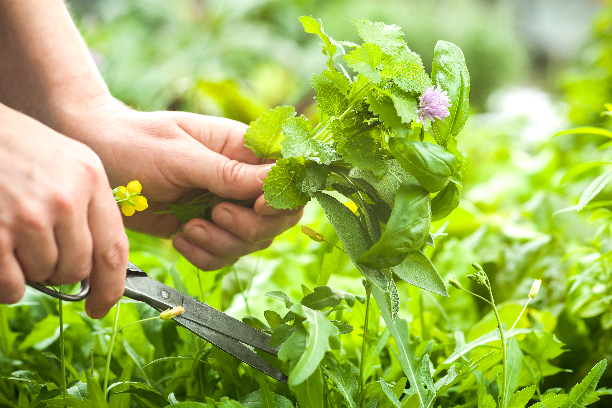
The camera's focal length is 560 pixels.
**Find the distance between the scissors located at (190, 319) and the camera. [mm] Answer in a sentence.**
The distance from the camera to the scissors located at (190, 319) is 372 millimetres.

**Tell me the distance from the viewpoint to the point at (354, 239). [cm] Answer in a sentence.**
The distance between the lens and the point at (354, 239) is 35.0 centimetres.

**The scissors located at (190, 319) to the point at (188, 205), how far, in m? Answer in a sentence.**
In the real scene, the scissors located at (190, 319) and the point at (188, 205) are separated by 0.118 metres, point to point.

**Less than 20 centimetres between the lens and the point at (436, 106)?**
no

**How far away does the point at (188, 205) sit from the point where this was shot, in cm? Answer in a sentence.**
Relative to the camera, the point at (188, 205) sits at a depth of 46.1 centimetres.

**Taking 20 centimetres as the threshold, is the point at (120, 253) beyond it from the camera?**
yes

